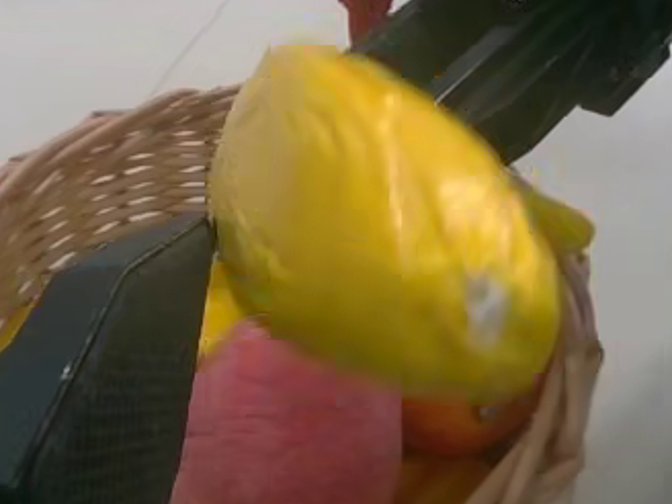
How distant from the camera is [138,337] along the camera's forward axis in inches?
3.07

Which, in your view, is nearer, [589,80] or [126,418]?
[126,418]

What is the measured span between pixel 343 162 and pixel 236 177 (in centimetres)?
1.7

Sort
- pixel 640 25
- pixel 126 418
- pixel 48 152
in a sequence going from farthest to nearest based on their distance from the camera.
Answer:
pixel 48 152
pixel 640 25
pixel 126 418

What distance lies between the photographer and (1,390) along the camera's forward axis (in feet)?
0.218

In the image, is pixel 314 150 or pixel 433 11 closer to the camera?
pixel 314 150

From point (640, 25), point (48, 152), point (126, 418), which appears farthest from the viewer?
point (48, 152)

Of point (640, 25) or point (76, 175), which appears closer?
point (640, 25)

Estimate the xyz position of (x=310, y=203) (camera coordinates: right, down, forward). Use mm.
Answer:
(-3, -6, 97)

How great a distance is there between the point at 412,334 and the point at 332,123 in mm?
28

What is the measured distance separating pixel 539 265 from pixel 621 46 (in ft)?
0.298

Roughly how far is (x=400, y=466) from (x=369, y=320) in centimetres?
13.5

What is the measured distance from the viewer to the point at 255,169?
0.105 m

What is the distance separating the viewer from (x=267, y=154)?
0.105 m

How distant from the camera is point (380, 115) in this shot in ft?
0.333

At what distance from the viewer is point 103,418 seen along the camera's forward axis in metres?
0.070

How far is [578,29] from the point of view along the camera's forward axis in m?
0.170

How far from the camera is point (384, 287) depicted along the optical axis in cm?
9.5

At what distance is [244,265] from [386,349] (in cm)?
2.0

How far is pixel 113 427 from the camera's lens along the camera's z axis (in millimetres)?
72

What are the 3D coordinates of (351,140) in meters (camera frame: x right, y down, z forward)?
(0.002, -0.014, 0.098)

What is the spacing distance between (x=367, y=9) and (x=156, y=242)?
13.7cm

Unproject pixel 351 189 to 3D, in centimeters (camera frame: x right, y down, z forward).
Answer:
(0.2, -0.7, 9.5)
